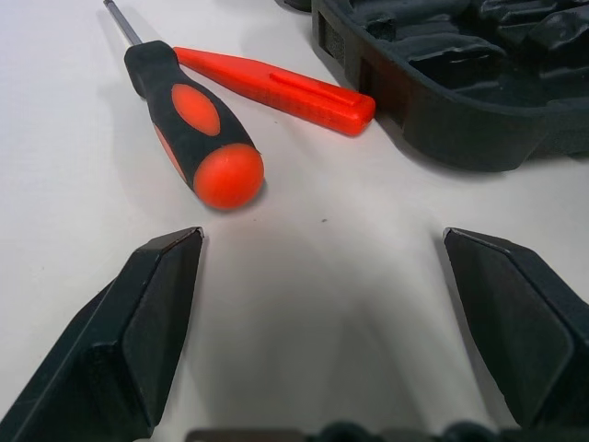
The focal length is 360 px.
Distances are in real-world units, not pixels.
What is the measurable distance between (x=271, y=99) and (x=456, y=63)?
0.233ft

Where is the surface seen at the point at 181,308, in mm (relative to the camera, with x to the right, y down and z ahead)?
(-26, 20, 85)

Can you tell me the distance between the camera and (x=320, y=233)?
4.26 inches

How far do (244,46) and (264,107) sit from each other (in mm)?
50

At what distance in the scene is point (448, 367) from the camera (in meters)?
0.09

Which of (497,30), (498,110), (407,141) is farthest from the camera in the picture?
(497,30)

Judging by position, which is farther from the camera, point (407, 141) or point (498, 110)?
point (407, 141)

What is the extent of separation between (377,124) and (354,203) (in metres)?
0.04

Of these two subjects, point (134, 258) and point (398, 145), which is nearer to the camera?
point (134, 258)

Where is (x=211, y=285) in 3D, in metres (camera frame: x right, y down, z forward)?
(-0.022, 0.017, 0.099)

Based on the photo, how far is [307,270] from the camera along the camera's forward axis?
101 mm

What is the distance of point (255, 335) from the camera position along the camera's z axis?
91 millimetres

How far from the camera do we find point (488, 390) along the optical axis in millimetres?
81

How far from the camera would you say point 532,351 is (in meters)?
0.07

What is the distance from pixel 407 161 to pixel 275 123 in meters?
0.05

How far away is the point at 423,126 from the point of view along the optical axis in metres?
0.11

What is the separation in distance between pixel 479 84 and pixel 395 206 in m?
0.07

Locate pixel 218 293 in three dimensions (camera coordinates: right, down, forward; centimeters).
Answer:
(-2.0, 1.9, 9.7)

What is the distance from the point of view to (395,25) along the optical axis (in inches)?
5.92

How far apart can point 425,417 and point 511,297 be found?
0.104 feet

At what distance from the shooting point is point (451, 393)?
0.270 ft

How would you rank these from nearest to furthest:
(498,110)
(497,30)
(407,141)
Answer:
(498,110), (407,141), (497,30)

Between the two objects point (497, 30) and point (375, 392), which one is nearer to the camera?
point (375, 392)
